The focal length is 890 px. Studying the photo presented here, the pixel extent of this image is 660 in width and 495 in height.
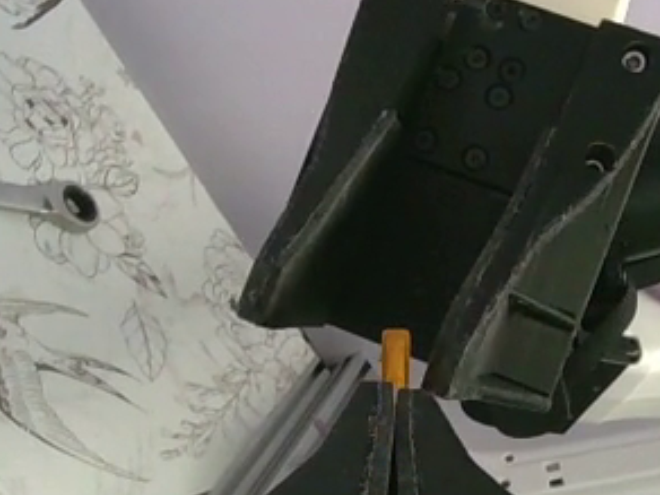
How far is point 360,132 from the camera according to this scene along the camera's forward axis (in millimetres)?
203

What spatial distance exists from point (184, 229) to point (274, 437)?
179 mm

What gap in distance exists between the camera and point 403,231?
0.781 ft

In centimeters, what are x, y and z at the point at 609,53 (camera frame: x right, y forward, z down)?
(7.0, 21.9, -4.9)

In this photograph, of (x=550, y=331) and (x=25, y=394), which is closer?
(x=550, y=331)

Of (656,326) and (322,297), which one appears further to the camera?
(656,326)

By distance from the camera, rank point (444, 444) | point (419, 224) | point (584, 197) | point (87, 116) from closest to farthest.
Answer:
1. point (444, 444)
2. point (584, 197)
3. point (419, 224)
4. point (87, 116)

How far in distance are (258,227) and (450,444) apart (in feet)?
2.34

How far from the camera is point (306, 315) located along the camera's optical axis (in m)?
0.19

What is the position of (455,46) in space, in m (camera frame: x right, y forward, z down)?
(0.034, 0.240, -0.054)

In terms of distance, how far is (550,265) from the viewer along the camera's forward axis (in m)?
0.21

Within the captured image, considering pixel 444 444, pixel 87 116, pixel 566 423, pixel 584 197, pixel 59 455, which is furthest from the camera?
pixel 87 116

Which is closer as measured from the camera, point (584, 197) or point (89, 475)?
point (584, 197)

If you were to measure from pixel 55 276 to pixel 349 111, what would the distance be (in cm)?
40.7

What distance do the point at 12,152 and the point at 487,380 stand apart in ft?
1.55

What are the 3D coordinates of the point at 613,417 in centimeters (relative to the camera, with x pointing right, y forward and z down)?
(12.8, 38.6, 7.6)

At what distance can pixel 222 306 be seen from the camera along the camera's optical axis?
70.5 centimetres

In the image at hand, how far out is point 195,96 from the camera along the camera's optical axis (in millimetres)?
786

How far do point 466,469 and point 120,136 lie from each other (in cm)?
63.9

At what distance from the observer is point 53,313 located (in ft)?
1.82

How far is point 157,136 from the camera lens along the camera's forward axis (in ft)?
2.45

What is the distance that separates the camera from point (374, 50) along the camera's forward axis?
0.22m

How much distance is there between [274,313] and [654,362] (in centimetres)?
25.7
